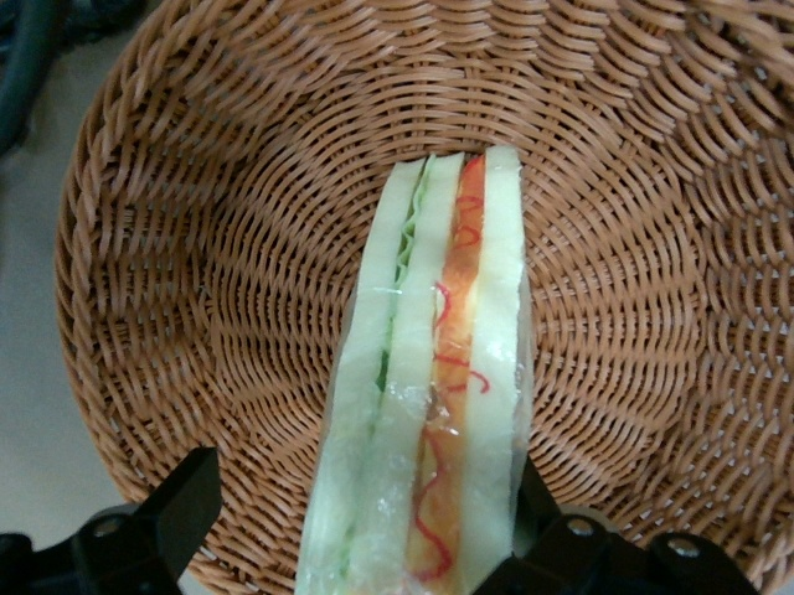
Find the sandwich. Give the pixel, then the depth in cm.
(x=433, y=372), 13.4 centimetres
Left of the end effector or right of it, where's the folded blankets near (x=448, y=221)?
Not found
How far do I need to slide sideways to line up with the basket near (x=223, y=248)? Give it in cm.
Left: 6.7 centimetres
